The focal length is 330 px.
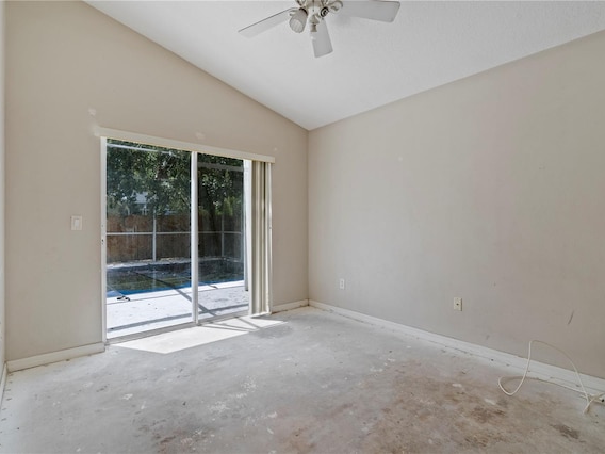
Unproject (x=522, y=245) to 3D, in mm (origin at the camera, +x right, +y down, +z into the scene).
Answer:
(1776, 151, 2570)

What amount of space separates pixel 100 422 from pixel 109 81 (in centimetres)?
280

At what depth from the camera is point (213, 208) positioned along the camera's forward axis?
12.8 ft

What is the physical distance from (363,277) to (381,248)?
46 cm

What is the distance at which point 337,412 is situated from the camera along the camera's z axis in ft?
6.62

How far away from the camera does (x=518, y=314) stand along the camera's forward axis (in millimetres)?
2592

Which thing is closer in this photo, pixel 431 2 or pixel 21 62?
pixel 431 2

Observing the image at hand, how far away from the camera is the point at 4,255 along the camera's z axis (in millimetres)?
2647

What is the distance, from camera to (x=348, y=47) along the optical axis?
280 cm

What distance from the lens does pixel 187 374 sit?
257 centimetres

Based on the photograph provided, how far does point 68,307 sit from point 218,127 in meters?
2.30

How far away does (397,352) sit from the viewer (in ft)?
9.65

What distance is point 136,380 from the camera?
2487 millimetres

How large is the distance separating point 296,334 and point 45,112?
3007 mm

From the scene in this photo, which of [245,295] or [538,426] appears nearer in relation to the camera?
[538,426]

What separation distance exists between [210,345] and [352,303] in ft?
5.74

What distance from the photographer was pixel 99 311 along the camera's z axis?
309cm

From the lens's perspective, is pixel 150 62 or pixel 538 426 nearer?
pixel 538 426

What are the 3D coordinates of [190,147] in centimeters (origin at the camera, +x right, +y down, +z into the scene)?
(-120, -85, 360)

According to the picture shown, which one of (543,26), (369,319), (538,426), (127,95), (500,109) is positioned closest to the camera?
(538,426)

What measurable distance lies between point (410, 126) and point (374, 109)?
558mm

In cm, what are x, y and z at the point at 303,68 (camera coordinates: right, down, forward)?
(1, -155, 322)

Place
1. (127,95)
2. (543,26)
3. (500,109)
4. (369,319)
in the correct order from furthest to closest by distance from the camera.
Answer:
(369,319) → (127,95) → (500,109) → (543,26)
